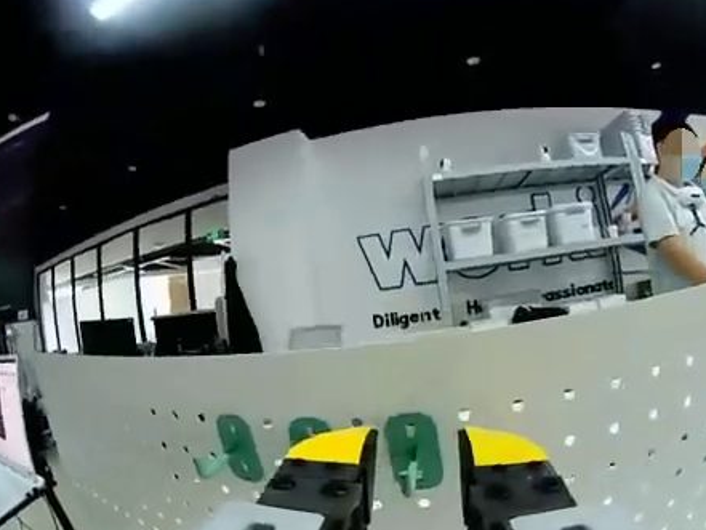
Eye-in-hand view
Estimate the distance that separates the newest green hook at (413, 450) and point (320, 215). [meters]
2.65 m

What's the z-distance of the newest green hook at (413, 450) from the camera, in meters?
0.14 m

Looking at this photo, what's the depth of point (320, 215), in meters?
2.73 m

How far does point (604, 497) lie from the point of view of this shot, in meters?
0.11 m

From this vantage point, how far off is point (617, 156), in meters?
1.82 m

depth from camera for point (381, 410)
[meters]
0.15 m

